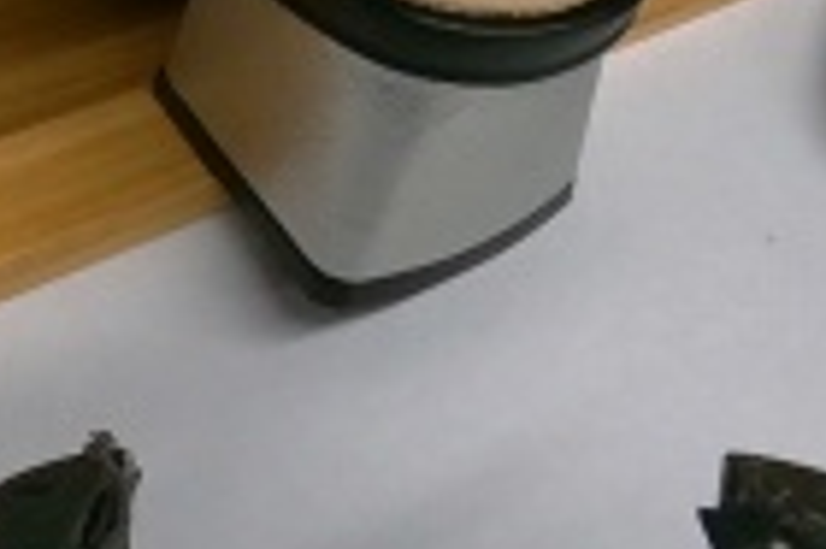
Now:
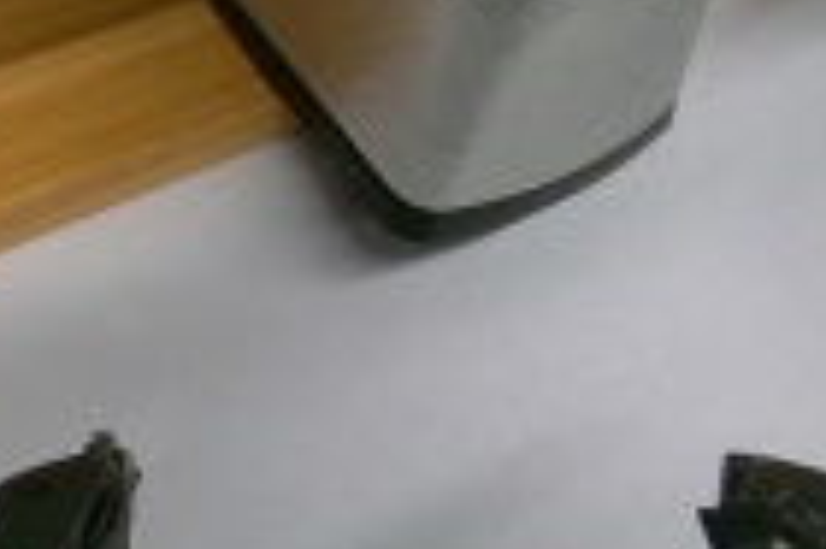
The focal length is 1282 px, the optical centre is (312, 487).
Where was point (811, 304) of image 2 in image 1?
[700, 360]
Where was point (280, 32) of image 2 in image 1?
[212, 121]
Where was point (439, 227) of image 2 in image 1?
[355, 295]
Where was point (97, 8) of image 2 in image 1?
[50, 97]
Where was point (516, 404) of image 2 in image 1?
[427, 453]
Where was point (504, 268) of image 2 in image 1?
[419, 330]
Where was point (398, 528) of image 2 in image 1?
out of view
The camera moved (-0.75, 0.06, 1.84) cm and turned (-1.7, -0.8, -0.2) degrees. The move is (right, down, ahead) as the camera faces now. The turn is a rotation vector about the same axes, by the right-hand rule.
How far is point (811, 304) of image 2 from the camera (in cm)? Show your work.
Same point in image 1: (700, 360)
Lens distortion: small
Corrected for the turn = (700, 360) rotated by (1.7, 0.8, 0.2) degrees = (721, 322)
Shift in x = 721 - 811 = -90 px
Pixels from centre = 721 - 312 = 409 px
Depth = (focal length · move right - pixels from centre · move ahead) / shift = (1282 · (-0.75) - 409 · 1.84) / (-90) = (-961.5 - 752.56) / (-90) = -1714.06 / (-90) = 19.0 cm
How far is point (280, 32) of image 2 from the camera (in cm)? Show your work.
Same point in image 1: (212, 121)
Lens distortion: small
Corrected for the turn = (212, 121) rotated by (1.7, 0.8, 0.2) degrees = (231, 80)
Shift in x = 231 - 280 = -49 px
Pixels from centre = 231 - 312 = -81 px
Depth = (focal length · move right - pixels from centre · move ahead) / shift = (1282 · (-0.75) - (-81) · 1.84) / (-49) = (-961.5 - (-149.04)) / (-49) = -812.46 / (-49) = 16.6 cm
